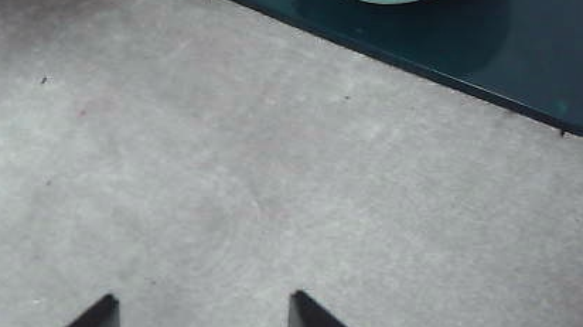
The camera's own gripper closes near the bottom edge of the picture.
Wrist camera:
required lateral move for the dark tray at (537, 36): Right
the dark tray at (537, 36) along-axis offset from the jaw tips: 21.8 cm
